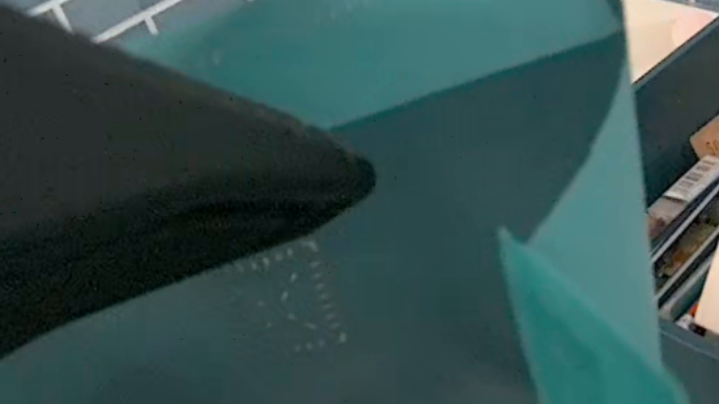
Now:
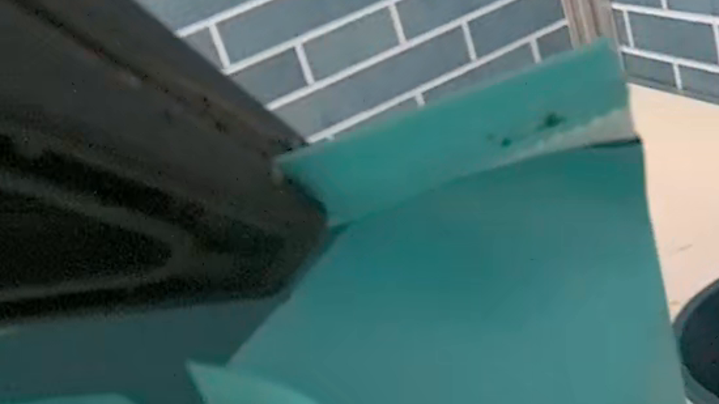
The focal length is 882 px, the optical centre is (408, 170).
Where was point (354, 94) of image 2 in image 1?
out of view
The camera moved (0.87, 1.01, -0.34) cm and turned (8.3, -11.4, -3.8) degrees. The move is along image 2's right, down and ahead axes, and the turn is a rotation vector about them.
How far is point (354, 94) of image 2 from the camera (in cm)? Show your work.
Same point in image 1: out of view, so can't triangulate
Estimated depth ≈ 81.4 cm
